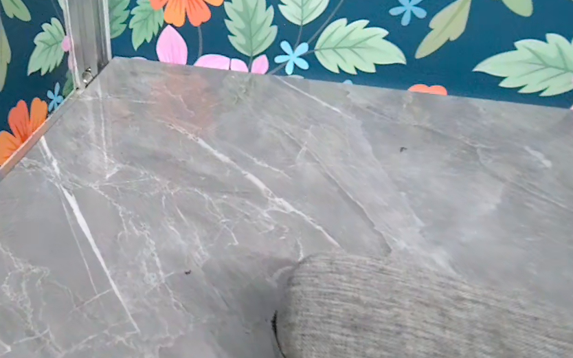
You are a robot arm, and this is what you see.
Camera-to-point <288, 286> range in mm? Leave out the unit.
182
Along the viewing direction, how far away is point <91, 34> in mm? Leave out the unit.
466
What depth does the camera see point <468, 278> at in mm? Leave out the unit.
305
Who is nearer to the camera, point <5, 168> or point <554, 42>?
point <5, 168>
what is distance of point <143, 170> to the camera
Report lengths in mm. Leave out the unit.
335
